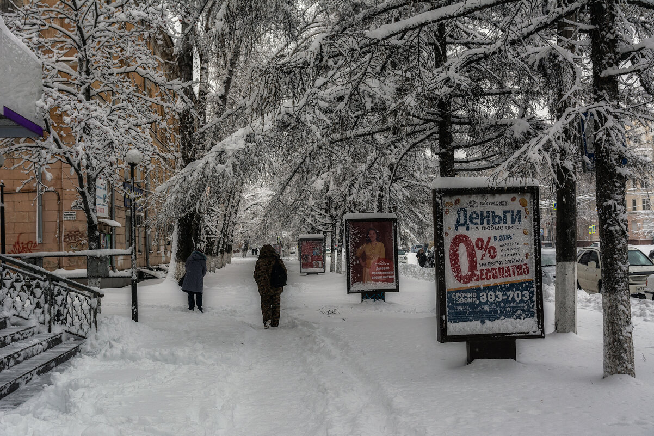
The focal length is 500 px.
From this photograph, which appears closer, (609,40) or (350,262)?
(609,40)

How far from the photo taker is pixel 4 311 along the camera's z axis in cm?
811

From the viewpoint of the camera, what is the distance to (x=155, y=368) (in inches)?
278

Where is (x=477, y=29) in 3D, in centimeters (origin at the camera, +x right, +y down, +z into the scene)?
(300, -377, 1004)

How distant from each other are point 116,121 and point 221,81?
5.43 meters

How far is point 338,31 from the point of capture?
7.71 m

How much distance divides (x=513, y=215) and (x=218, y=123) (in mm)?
8008

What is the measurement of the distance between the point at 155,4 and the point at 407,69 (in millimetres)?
7525

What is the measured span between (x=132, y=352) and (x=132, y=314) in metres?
3.24

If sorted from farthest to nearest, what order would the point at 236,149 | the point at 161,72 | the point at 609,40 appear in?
the point at 161,72 > the point at 236,149 > the point at 609,40

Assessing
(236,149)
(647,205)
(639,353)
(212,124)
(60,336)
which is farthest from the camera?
(647,205)

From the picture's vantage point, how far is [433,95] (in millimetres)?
7852

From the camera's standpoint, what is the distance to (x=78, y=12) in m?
13.7

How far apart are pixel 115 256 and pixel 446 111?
21740 mm

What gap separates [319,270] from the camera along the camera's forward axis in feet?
102

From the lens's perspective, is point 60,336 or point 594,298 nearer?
point 60,336

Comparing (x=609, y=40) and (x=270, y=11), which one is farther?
(x=270, y=11)

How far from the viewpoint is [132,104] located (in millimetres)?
14969

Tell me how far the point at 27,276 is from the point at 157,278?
62.8 feet

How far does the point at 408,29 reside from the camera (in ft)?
18.9

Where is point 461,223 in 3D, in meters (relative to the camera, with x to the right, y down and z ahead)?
(1.69, 0.08, 6.35)

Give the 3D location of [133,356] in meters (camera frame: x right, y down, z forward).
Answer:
(-2.95, 2.11, 7.64)

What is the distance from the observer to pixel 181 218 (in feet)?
59.9
